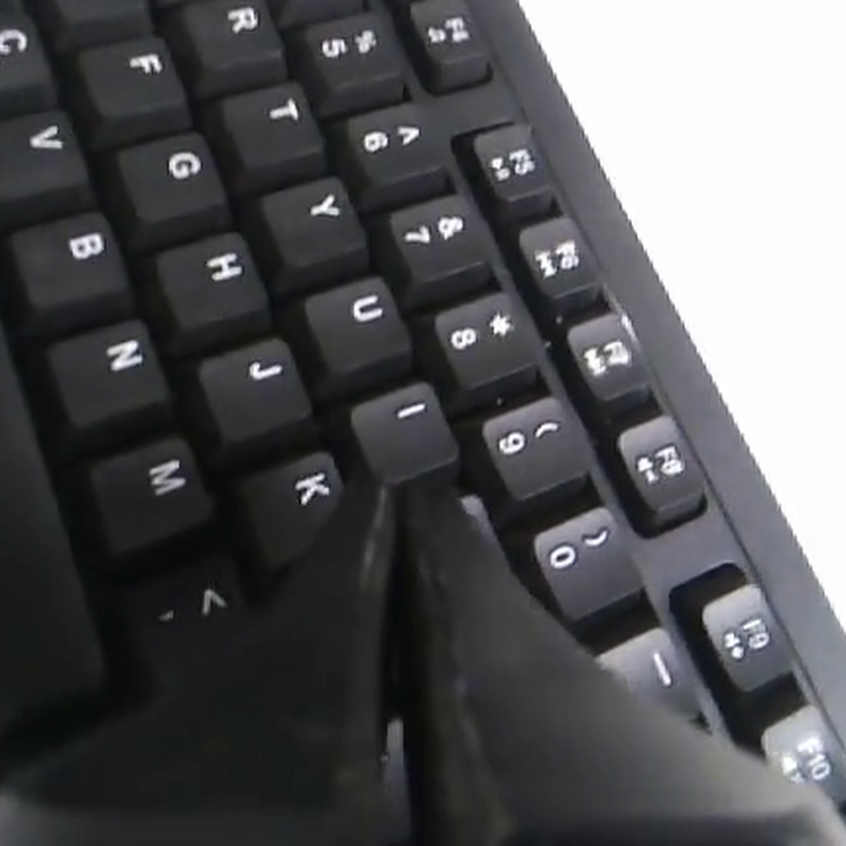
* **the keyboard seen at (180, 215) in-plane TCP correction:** 3.3 cm left / 3.8 cm up
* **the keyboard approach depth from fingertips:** 4.9 cm
